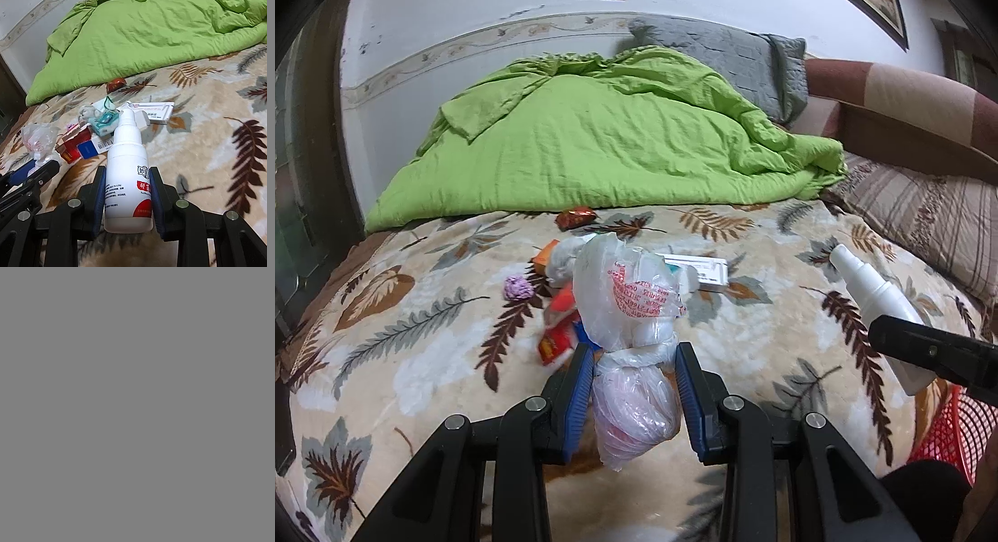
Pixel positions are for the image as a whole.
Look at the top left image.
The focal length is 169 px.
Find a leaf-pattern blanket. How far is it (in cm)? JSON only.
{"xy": [253, 130], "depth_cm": 21.0}
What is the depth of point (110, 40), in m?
0.602
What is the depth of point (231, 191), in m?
0.164
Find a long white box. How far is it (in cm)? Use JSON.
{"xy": [154, 109], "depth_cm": 34.5}
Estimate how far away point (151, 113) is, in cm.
34.1
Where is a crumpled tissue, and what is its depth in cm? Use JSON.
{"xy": [86, 110], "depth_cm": 34.6}
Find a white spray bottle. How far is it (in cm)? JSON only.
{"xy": [128, 171], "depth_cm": 10.2}
